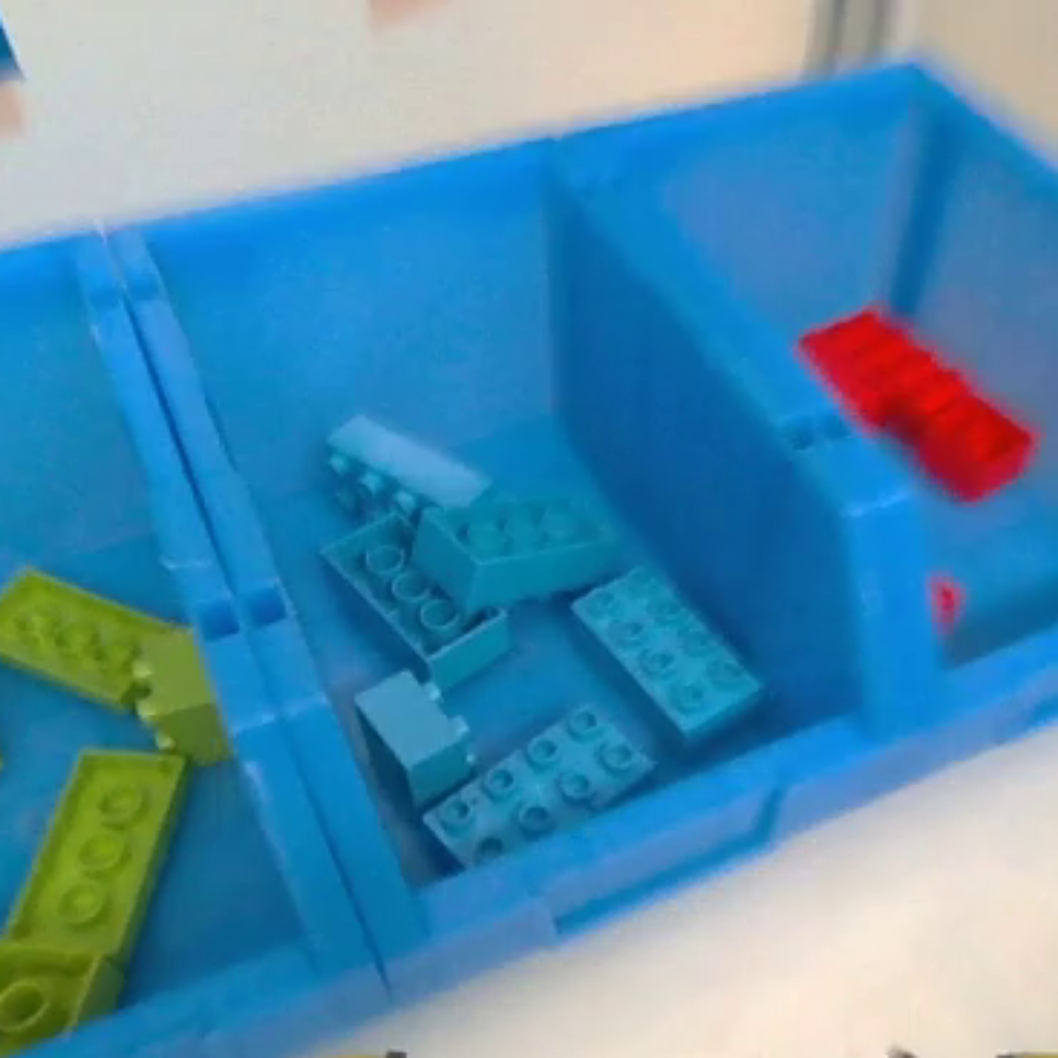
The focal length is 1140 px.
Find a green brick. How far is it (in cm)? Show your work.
Position in the image: (59, 632)
Edges: (49, 678), (85, 593)
Apparent span = √((85 - 49)² + (678 - 593)²) = 92 px
Real span ≈ 3.1 cm
Depth = focal length · real span / apparent span = 1140 · 3.1 / 92 = 38.4 cm
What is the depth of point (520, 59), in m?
0.486
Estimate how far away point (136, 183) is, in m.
0.412
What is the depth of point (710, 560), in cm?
37.1
